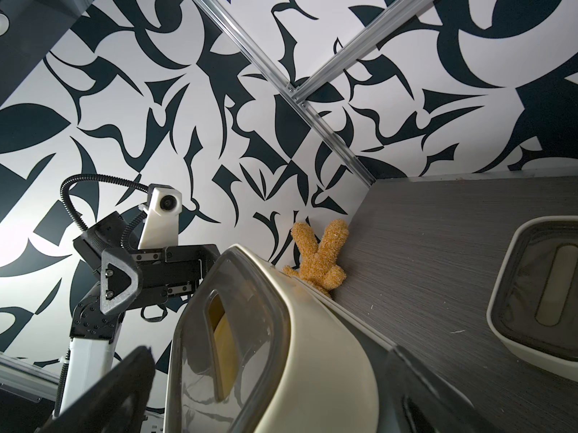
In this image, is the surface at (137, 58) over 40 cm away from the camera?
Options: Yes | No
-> Yes
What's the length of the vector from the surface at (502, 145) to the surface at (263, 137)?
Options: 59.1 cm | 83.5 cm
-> 59.1 cm
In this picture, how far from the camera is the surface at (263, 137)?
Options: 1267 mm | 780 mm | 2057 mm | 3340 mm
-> 780 mm
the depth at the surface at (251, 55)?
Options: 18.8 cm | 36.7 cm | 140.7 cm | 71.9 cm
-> 71.9 cm
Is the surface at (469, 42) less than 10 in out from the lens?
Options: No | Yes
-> No
